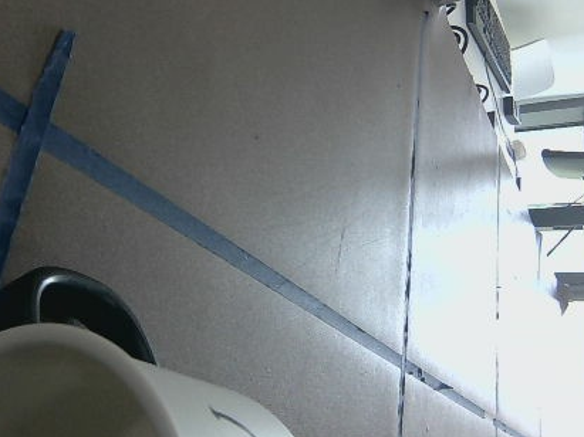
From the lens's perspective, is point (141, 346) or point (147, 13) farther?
point (147, 13)

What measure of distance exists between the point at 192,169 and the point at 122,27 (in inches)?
2.72

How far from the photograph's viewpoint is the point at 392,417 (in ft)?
1.665

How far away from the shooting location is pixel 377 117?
0.508m

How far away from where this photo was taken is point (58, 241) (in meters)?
0.217

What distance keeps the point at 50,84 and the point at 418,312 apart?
1.410ft

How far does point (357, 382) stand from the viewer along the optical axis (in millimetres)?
448

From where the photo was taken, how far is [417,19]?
2.043 ft

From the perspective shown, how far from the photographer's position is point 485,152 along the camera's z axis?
2.887 ft

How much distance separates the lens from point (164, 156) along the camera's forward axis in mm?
270

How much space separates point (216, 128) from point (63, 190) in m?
0.103

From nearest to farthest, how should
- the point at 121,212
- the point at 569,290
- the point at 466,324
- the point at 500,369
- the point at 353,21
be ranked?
the point at 121,212 → the point at 353,21 → the point at 466,324 → the point at 500,369 → the point at 569,290

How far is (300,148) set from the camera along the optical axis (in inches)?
15.20

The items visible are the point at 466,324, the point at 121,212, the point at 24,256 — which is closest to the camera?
the point at 24,256

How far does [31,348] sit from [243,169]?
186mm

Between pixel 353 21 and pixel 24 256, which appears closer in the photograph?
pixel 24 256

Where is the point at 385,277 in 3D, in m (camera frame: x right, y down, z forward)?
(0.070, 0.044, 0.510)

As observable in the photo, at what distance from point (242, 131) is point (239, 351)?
0.108 meters

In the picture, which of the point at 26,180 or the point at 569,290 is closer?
the point at 26,180

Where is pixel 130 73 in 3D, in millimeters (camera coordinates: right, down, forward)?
(-64, -57, 253)

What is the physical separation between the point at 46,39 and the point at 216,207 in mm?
116

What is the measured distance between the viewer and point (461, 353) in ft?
2.317

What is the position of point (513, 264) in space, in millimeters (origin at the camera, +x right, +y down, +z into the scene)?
(326, 67, 1012)
